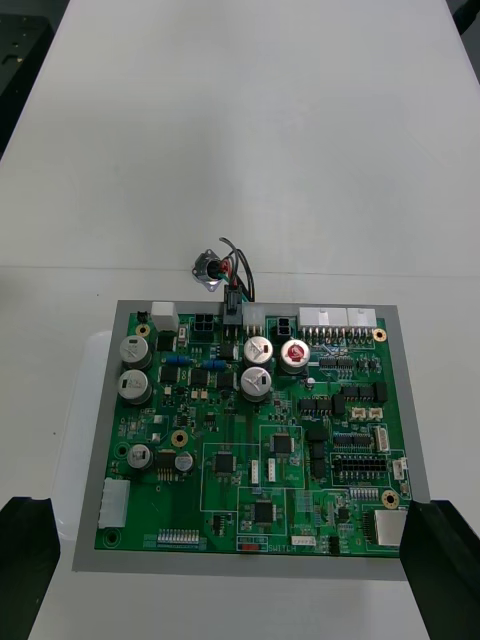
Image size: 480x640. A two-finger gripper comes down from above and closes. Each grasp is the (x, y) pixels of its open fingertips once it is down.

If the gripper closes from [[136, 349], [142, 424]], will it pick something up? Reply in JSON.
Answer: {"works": false, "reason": "blocked"}

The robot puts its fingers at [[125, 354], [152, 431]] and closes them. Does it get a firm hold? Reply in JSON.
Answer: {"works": false, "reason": "blocked"}

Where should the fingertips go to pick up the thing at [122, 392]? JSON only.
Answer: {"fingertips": [[96, 406], [179, 376]]}

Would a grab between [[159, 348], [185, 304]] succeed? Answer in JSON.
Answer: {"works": true}

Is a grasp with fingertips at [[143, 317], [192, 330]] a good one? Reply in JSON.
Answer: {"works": true}

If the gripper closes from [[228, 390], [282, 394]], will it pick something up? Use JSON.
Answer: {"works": true}

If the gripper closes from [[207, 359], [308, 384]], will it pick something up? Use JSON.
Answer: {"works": false, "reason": "blocked"}

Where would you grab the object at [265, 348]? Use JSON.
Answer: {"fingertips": [[254, 432], [257, 319]]}

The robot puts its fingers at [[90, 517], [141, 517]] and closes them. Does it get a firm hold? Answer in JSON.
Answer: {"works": true}

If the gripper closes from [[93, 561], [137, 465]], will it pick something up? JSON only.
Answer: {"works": false, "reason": "blocked"}

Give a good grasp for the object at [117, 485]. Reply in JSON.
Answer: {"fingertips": [[86, 502], [148, 503]]}

